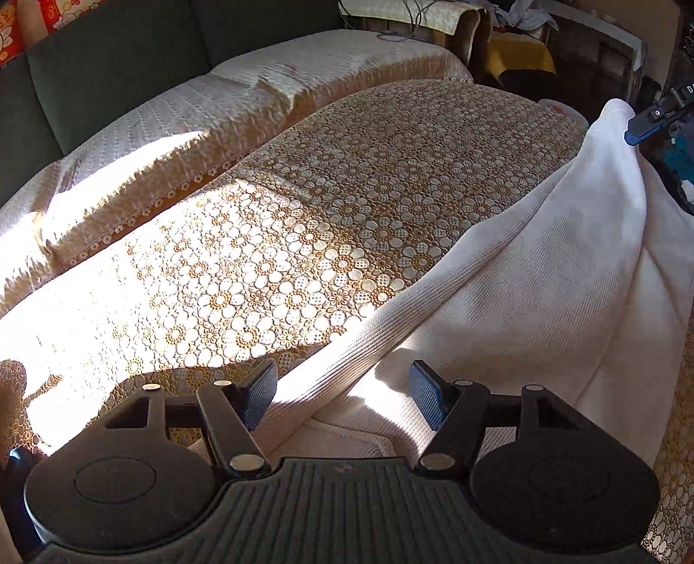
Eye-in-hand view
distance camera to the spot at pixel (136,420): 3.0 in
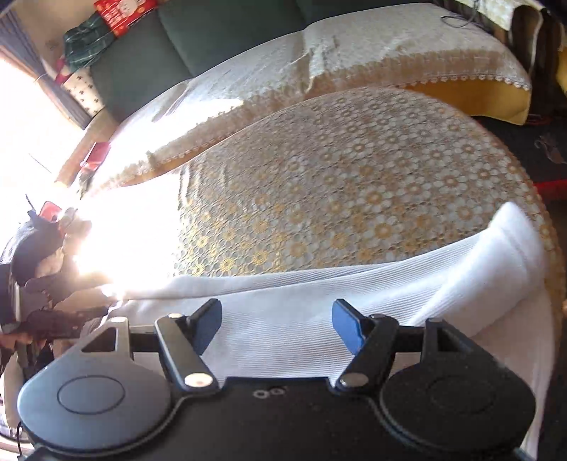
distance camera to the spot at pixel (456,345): 2.8 in
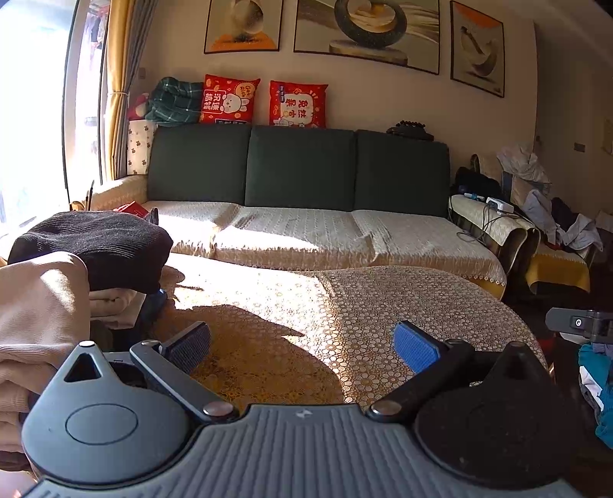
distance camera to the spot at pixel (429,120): 62.3 in
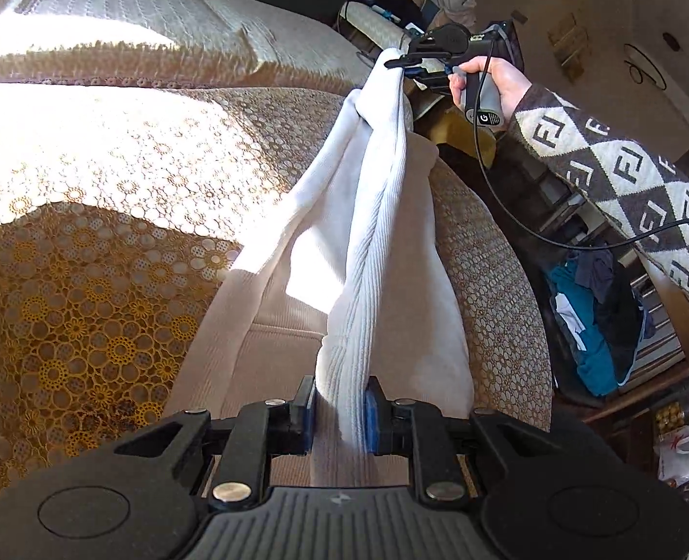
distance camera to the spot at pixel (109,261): 8.3 in
